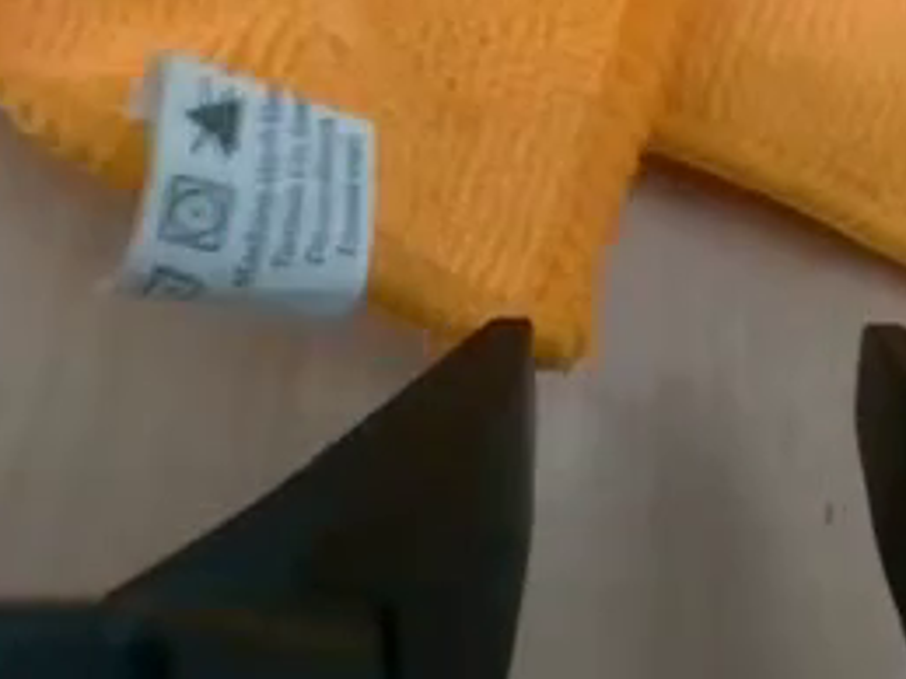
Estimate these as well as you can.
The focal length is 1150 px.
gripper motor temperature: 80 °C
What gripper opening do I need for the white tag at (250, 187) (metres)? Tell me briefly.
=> Maybe 0.020 m.
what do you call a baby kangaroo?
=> A joey
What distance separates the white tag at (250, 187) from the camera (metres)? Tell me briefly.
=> About 0.106 m.
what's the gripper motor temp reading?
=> 80 °C
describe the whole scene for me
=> An orange, towel-like cloth lies across the top of the view on a pale greyish surface, with a white care label sticking out of its edge. Two dark gripper fingers come in from the bottom and the right side. The image is fairly blurry, so the label's small text is hard to read.
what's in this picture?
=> A close-up of an orange textured cloth with a white printed label, lying on a pale surface with dark gripper fingers in front of it.
